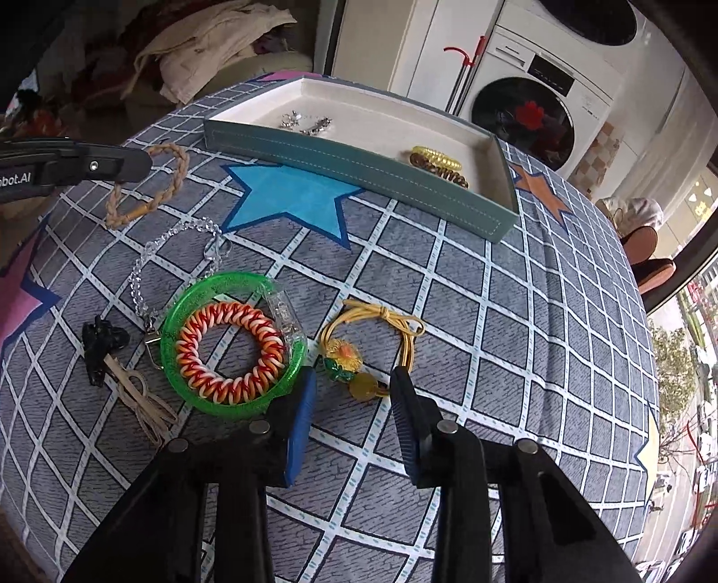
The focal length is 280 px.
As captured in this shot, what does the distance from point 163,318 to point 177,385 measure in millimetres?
46

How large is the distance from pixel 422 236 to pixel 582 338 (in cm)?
17.1

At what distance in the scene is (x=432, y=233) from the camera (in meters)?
0.195

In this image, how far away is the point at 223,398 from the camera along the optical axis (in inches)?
4.24

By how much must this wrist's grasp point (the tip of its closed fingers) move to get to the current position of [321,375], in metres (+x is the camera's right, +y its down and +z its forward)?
(-0.016, -0.003, 0.001)

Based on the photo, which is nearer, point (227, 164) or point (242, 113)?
point (227, 164)

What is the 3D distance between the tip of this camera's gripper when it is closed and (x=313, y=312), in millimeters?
43

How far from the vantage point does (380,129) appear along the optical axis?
10.96 inches

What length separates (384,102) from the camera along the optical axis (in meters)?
0.302

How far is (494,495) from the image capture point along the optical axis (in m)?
0.108

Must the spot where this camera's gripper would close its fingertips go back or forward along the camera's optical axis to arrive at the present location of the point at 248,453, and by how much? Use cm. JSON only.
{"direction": "back", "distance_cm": 6.4}

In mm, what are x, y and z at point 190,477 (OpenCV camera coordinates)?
(-44, 47, 55)

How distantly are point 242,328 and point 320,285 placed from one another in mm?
50

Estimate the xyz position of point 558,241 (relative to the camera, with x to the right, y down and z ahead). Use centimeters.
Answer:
(23.6, -7.4, 24.3)

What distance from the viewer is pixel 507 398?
0.138m

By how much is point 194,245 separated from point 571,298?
0.309 m

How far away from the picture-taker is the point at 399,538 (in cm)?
9.4

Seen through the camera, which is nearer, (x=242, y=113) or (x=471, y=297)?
(x=471, y=297)

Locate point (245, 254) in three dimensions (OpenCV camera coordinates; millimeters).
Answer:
(-65, -32, 158)

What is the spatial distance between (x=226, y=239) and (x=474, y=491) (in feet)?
0.586

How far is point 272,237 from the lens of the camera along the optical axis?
0.553ft

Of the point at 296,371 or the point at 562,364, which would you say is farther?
the point at 562,364

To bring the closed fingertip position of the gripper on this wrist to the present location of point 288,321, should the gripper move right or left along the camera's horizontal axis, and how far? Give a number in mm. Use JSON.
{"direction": "left", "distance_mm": 32}

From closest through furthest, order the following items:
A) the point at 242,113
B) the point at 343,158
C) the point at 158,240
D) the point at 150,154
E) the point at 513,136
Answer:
the point at 150,154, the point at 158,240, the point at 343,158, the point at 242,113, the point at 513,136

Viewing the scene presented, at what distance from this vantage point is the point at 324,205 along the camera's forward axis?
19.2 centimetres

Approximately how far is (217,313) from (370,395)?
0.086 meters

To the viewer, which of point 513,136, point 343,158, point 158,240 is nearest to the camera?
point 158,240
